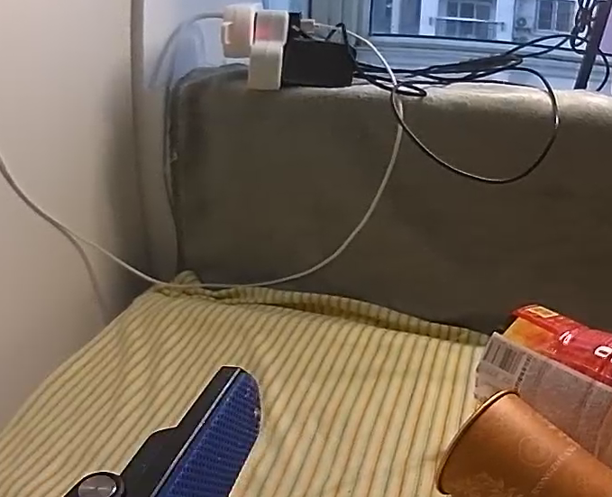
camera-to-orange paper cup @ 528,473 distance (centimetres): 23.9
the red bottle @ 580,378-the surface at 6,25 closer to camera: red bottle @ 580,378
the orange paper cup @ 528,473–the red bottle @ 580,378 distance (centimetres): 6.8
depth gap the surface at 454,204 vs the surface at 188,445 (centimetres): 36.4
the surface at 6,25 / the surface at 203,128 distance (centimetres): 21.9
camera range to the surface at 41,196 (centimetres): 44.5
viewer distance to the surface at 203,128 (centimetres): 52.2
